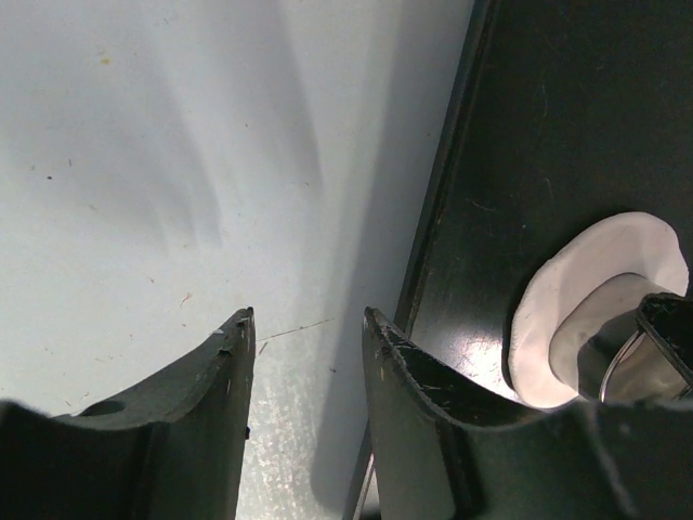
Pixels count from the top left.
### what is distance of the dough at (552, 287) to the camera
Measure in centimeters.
Close to 22.0cm.

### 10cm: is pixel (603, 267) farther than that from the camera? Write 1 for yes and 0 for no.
1

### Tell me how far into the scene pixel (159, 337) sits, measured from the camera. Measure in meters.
Somewhere near 0.165m.

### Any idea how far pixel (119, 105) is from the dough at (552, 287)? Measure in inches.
Estimated: 7.6in.

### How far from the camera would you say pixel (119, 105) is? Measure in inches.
Looks like 5.2in.

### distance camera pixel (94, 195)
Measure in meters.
Around 0.138m.

